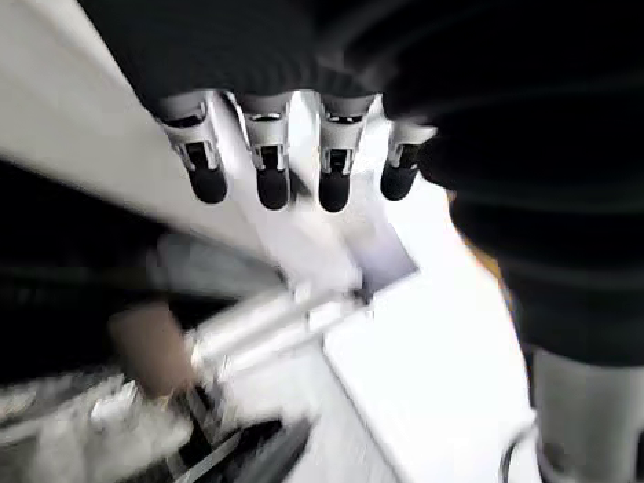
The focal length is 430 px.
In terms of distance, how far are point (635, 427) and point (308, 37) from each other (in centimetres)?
13.0

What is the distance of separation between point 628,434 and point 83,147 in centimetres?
23.2

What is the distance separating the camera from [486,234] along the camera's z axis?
0.246 feet

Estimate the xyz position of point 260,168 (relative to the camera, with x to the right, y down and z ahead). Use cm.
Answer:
(-2.4, -2.9, 17.3)

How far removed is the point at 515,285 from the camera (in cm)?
8.2

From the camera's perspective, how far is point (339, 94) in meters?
0.110

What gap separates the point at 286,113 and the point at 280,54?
2.74 inches

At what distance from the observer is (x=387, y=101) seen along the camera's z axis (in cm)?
7.6

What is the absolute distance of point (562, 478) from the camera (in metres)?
0.156

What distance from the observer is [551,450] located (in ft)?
0.470

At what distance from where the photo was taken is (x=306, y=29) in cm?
7.2

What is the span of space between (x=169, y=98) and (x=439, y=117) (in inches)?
2.92

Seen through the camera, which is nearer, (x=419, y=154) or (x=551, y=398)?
(x=419, y=154)

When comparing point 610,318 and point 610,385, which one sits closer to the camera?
point 610,318

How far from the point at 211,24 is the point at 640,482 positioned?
7.39 inches

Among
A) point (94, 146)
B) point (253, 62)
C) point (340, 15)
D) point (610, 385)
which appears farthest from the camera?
point (94, 146)

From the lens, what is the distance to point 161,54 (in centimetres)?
8.7

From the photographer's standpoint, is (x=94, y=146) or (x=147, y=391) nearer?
(x=94, y=146)

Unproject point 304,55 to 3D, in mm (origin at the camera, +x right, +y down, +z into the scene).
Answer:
(-3, -34, 81)

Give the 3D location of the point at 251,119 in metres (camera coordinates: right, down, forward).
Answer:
(-0.023, -0.040, 0.144)

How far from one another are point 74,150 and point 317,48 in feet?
0.534

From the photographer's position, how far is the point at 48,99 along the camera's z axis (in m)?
0.177

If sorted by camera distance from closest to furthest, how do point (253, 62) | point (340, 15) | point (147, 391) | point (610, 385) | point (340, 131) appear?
1. point (340, 15)
2. point (253, 62)
3. point (610, 385)
4. point (340, 131)
5. point (147, 391)
